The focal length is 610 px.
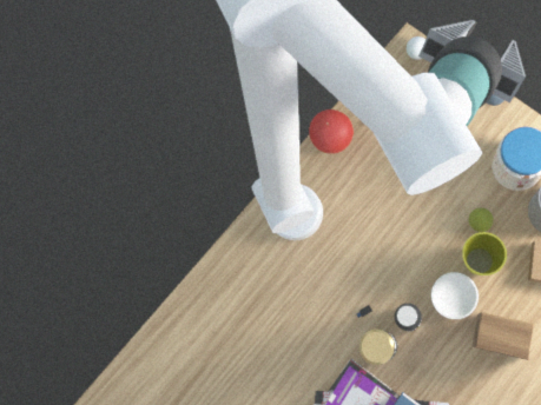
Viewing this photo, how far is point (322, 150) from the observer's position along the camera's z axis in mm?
1092

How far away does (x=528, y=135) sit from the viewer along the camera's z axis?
94.4cm

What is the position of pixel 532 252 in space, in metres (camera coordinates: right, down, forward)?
(0.445, 0.086, 0.990)

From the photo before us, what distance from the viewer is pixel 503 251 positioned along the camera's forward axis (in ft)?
3.052

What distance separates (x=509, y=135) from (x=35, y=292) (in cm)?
165.2

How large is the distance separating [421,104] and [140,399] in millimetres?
831

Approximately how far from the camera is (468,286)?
100.9 cm

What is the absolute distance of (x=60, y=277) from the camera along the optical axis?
2.069 m

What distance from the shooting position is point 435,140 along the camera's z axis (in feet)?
1.634

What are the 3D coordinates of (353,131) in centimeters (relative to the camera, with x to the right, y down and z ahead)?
(15.0, -13.0, 109.3)

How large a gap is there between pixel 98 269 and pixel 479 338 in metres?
1.418

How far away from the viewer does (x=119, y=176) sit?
6.893ft

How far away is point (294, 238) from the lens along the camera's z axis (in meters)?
1.087

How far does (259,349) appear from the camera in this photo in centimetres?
108.6

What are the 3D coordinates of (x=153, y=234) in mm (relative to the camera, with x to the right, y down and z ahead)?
(-372, 104, 2024)

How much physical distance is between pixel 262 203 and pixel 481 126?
430 mm
